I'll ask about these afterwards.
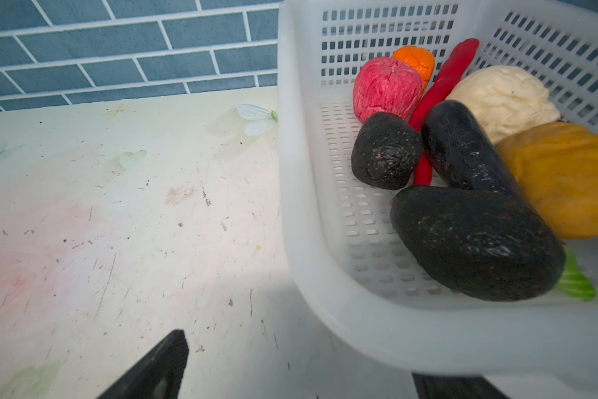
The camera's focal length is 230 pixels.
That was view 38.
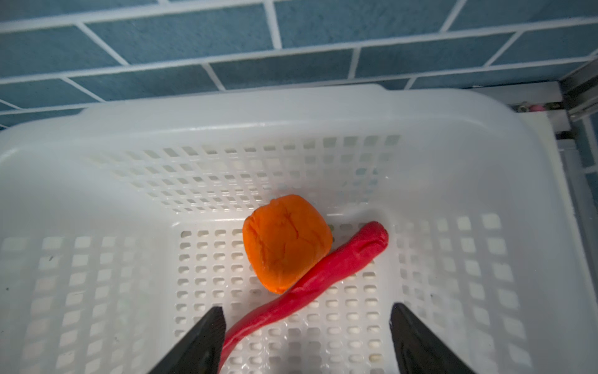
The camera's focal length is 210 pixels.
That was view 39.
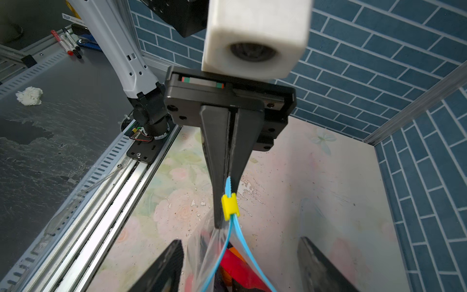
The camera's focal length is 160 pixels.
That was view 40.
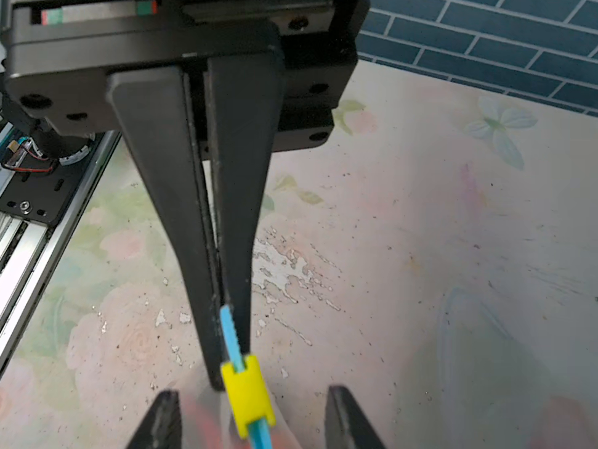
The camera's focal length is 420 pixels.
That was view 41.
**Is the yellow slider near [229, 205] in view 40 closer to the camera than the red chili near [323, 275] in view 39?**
yes

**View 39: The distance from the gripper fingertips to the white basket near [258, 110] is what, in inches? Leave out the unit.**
3.4

